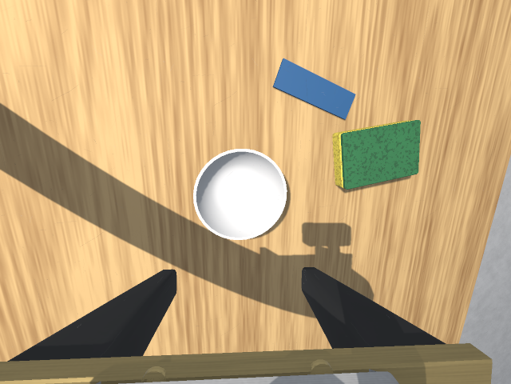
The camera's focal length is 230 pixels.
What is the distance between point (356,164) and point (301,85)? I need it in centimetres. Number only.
11.1
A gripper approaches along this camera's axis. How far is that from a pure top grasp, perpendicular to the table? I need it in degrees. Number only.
19
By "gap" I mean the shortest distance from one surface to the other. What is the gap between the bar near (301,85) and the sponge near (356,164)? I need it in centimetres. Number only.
1.4
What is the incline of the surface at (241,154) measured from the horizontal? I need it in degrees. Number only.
58
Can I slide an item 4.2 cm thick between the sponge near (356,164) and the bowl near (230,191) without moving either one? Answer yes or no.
Yes.
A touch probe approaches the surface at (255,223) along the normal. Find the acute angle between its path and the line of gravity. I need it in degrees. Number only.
55
